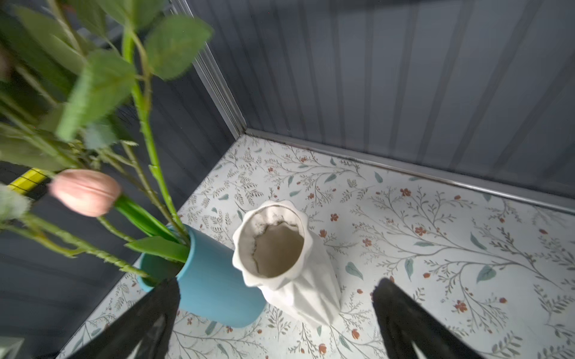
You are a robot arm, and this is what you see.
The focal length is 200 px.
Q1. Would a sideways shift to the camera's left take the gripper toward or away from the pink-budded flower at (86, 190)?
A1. Toward.

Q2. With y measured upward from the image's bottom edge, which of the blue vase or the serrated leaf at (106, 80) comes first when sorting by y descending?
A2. The serrated leaf.

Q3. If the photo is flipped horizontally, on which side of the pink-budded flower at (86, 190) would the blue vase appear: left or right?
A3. Left.

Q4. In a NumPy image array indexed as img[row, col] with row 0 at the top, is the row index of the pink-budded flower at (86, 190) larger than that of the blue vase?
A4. No.

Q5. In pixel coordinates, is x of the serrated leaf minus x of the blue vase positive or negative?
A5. Negative.

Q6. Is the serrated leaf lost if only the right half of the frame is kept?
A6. Yes.

